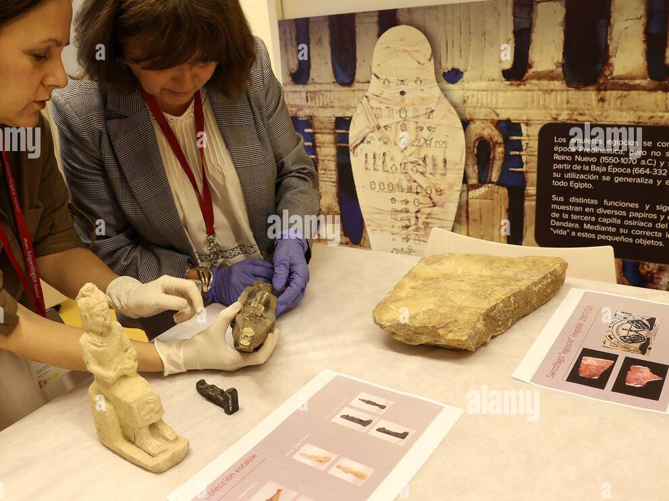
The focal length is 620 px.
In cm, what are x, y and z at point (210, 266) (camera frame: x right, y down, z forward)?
(-37, 5, 185)

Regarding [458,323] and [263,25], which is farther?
[263,25]

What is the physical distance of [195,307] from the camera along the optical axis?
1514 millimetres

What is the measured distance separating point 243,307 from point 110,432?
43cm

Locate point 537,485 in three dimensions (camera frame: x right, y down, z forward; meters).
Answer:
(0.33, 0.38, 1.03)

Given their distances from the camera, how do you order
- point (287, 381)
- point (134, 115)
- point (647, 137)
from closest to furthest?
point (287, 381)
point (134, 115)
point (647, 137)

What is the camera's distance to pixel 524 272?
161 cm

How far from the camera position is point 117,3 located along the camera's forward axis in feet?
4.70

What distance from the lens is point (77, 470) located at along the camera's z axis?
112 cm

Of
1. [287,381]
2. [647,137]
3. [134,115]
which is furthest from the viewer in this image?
[647,137]

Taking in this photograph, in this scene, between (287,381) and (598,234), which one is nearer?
(287,381)

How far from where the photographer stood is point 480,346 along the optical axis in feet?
4.76

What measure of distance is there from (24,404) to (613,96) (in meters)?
2.25

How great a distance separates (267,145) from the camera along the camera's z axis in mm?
1903

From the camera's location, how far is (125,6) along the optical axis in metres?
1.43

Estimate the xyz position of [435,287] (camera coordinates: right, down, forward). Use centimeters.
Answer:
(26, 10, 160)

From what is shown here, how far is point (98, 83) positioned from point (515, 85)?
165 centimetres

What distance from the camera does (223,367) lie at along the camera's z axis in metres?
1.40

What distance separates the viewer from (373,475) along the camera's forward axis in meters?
1.06

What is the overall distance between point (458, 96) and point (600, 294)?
1.32m

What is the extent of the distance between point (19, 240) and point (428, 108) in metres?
1.87

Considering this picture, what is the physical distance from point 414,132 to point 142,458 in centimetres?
212

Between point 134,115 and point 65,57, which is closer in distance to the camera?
point 134,115
